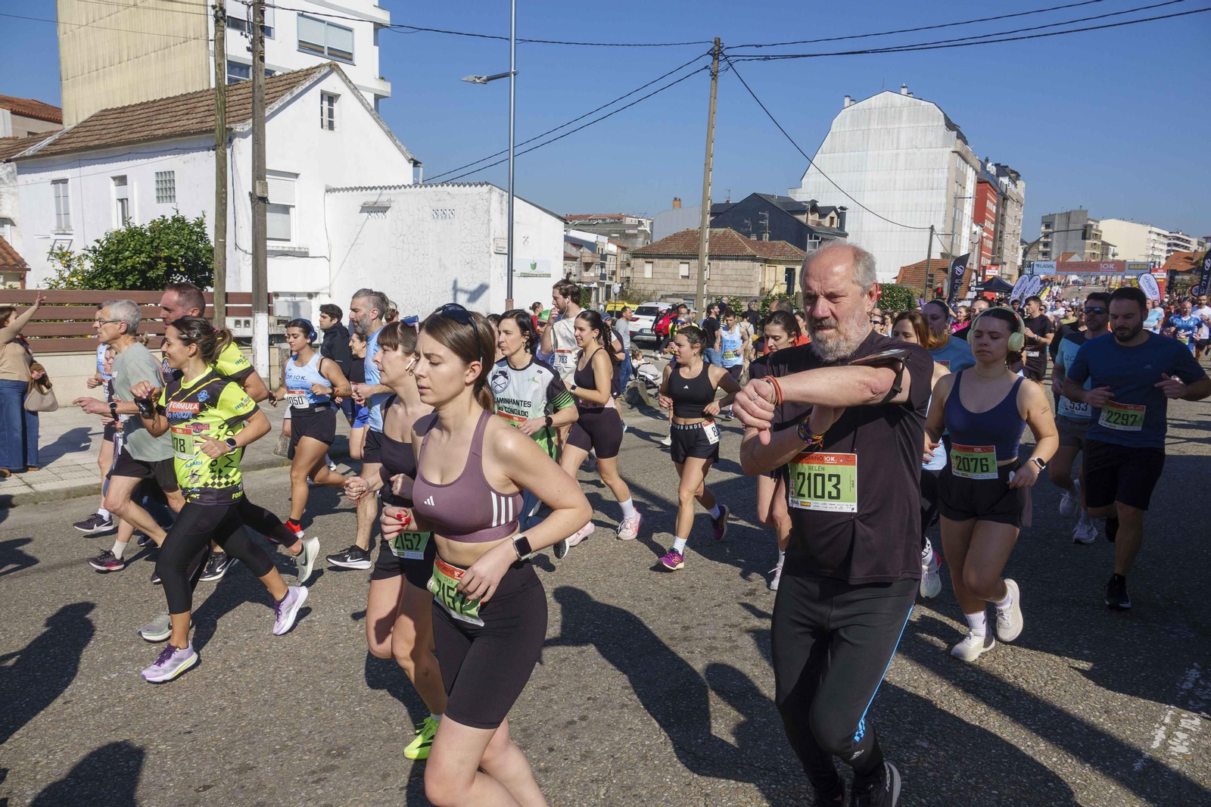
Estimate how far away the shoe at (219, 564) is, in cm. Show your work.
Edges: (224, 551), (203, 581)
True size parallel to the image plane ≈ 21.9 cm
Apparent size = √((224 − 203)² + (581 − 551)²) = 37 px
Focal length ≈ 810 px
Distance from the camera = focal length × true size / apparent size = 810 × 21.9 / 37 = 479.4 cm
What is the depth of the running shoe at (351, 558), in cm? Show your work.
Edges: (326, 558), (370, 558)
True size parallel to the image plane ≈ 27.8 cm
Apparent size = 370 − 326 = 44 px
Distance from the camera = focal length × true size / apparent size = 810 × 27.8 / 44 = 511.8 cm
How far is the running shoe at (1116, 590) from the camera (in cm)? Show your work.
Edges: (1114, 573), (1122, 611)
True size parallel to the image plane ≈ 22.2 cm
Apparent size = √((1122 − 1114)² + (611 − 573)²) = 39 px
Distance from the camera = focal length × true size / apparent size = 810 × 22.2 / 39 = 461.1 cm
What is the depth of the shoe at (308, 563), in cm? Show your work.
Edges: (315, 537), (299, 585)
True size parallel to the image plane ≈ 28.4 cm
Apparent size = √((315 − 299)² + (585 − 537)²) = 51 px
Distance from the camera = focal length × true size / apparent size = 810 × 28.4 / 51 = 451.1 cm
